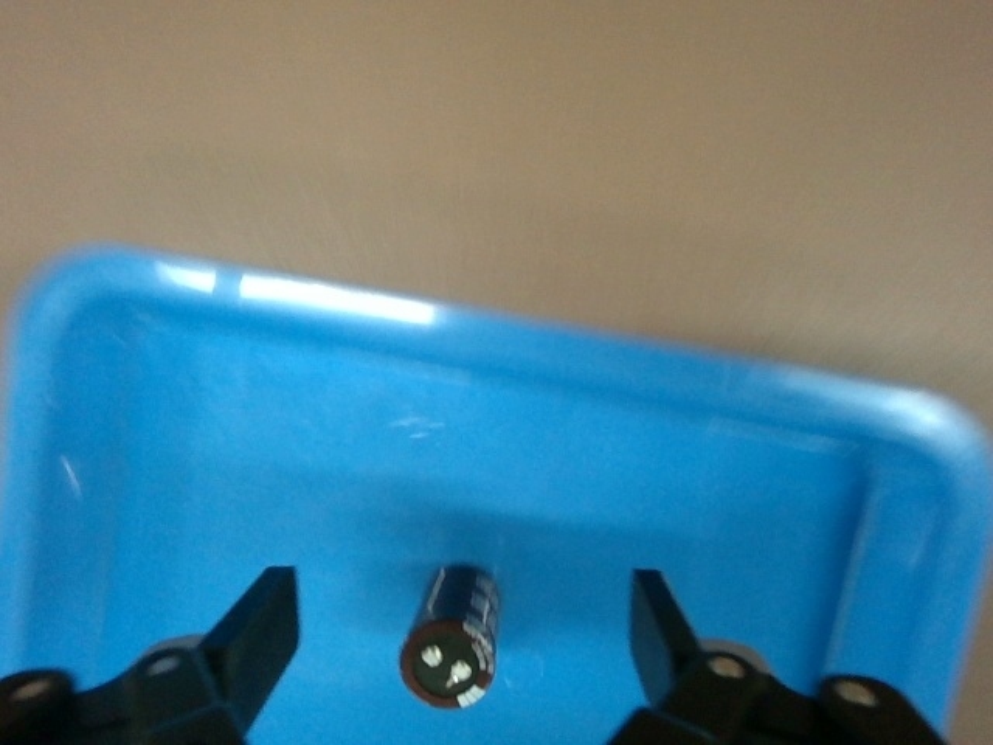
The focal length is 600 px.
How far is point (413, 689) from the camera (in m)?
0.18
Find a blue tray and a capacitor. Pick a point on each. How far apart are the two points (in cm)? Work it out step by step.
Blue tray: pixel (219, 422), depth: about 22.8 cm
Capacitor: pixel (450, 647), depth: about 18.2 cm
Difference in the image plane: about 11.3 cm
Depth difference = 22.8 - 18.2 = 4.6 cm
Distance = sqrt(difference in the image plane^2 + depth difference^2) = sqrt(11.3^2 + 4.6^2) = 12.2 cm
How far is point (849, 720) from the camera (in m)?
0.09
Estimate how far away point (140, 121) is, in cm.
21.9
